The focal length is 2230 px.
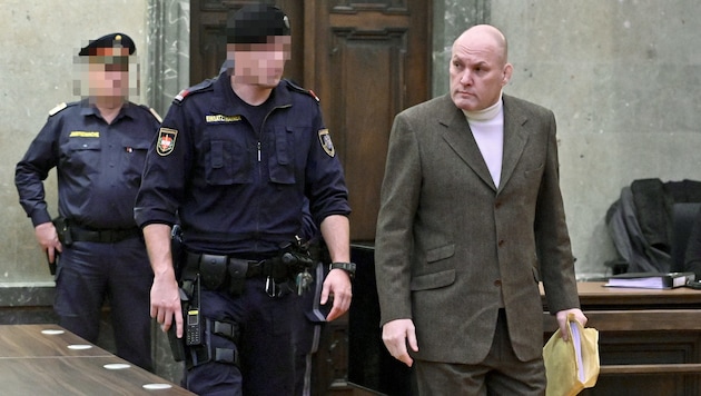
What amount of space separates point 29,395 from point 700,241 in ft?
19.7

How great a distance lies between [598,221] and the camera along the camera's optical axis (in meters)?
12.9

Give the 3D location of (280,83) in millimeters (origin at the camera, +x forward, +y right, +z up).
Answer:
(7626, -238, 390)

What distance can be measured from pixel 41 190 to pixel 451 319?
15.1 ft

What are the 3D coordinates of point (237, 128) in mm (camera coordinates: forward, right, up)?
(7376, -373, 230)

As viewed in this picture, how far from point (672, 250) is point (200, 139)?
4.83 meters

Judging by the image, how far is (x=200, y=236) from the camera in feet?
24.1

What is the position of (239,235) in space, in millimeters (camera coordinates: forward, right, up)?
(7288, -362, -122)

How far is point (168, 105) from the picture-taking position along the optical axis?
11.7 m

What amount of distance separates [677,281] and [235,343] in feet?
9.81

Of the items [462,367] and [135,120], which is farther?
[135,120]

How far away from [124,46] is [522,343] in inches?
187

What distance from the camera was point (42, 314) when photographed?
11645 millimetres

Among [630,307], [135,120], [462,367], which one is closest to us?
[462,367]

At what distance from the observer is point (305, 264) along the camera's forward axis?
7396 mm

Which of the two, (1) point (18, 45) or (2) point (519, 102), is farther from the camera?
(1) point (18, 45)

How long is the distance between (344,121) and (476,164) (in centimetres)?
559

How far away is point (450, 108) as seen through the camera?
280 inches

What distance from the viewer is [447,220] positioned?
6.93 meters

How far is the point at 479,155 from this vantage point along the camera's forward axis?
7.00 m

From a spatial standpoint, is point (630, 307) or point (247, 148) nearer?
point (247, 148)

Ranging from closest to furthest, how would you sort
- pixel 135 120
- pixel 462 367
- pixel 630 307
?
pixel 462 367
pixel 630 307
pixel 135 120

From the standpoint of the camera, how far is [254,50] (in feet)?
24.1
